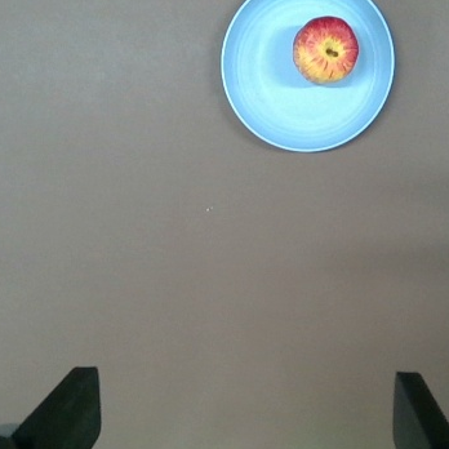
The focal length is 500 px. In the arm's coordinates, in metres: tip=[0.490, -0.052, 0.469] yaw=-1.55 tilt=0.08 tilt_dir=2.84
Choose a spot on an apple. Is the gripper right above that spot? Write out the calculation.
Apple: pixel (324, 48)
Where the gripper would land: (280, 199)
Gap right in the image ≈ 0.052 m
Gap up in the image ≈ 0.173 m
Image right, in the arm's axes = (cos(yaw), sin(yaw)) = (cos(-1.55), sin(-1.55)) = (0.021, -1.000)
Image up, in the arm's axes = (-sin(yaw), cos(yaw)) = (1.000, 0.021)
Move = gap right · image right + gap up · image up = 0.052 · (0.021, -1.000) + 0.173 · (1.000, 0.021) = (0.174, -0.048) m
New position = tip + move = (0.490, -0.052) + (0.174, -0.048) = (0.664, -0.100) m
Length of the move = √(0.174² + (-0.048)²) = 0.180 m
Lined up (within 0.02 m)? 0.180 ≥ 0.02, so no
